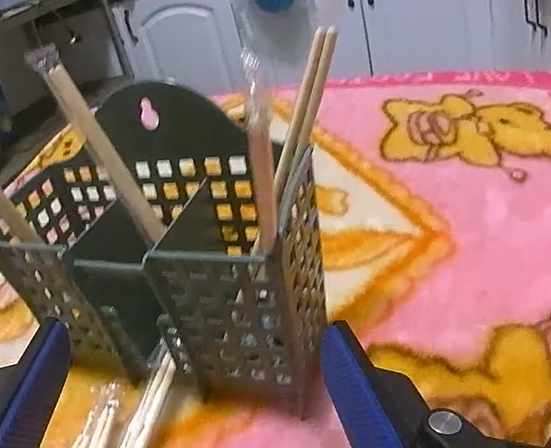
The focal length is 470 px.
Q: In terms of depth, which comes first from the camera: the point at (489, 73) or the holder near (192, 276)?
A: The holder near (192, 276).
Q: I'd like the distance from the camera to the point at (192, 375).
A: 24.5 centimeters.
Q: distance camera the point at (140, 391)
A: 26.2 centimeters.
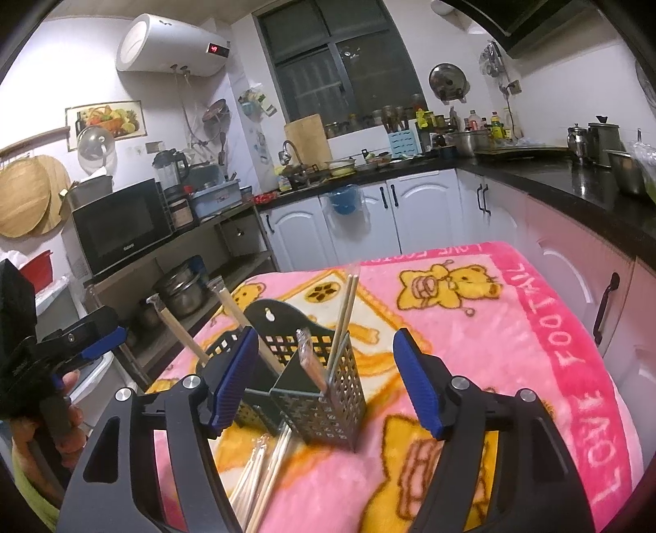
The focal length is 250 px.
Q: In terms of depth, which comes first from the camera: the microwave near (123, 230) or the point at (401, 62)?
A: The microwave near (123, 230).
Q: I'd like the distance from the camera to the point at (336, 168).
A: 164.5 centimeters.
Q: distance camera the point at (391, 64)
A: 143.3 centimeters.
